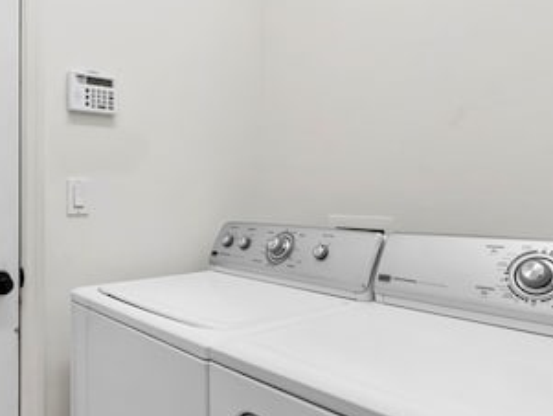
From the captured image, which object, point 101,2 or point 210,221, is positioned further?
point 210,221

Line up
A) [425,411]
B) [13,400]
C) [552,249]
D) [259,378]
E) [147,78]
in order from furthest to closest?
[147,78]
[13,400]
[552,249]
[259,378]
[425,411]

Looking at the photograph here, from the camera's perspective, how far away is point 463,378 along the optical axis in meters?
0.77

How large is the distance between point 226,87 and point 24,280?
1.05m

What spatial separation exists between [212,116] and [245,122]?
0.18m

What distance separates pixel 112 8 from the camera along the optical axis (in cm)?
162

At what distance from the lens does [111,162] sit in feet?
5.28

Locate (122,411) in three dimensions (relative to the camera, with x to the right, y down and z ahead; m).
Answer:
(-0.38, 0.49, 1.16)

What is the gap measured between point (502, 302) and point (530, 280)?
0.07 meters

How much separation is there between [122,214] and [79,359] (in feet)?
1.65

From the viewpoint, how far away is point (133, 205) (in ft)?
5.47

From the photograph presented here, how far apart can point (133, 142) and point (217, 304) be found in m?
0.74

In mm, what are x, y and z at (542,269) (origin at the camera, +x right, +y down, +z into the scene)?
(534, 126, 1069)

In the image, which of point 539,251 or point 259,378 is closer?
point 259,378

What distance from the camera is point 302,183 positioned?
1.93 metres

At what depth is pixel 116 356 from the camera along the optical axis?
1180 millimetres

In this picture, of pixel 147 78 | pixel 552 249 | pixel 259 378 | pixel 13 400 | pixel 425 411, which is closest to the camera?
pixel 425 411

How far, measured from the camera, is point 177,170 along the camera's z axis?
180cm

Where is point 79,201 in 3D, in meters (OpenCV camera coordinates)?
(-0.64, -0.02, 1.53)

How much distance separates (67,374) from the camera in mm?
1518

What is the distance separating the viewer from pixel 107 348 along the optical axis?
1.22m

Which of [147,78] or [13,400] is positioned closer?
[13,400]

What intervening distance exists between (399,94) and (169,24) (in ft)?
2.81
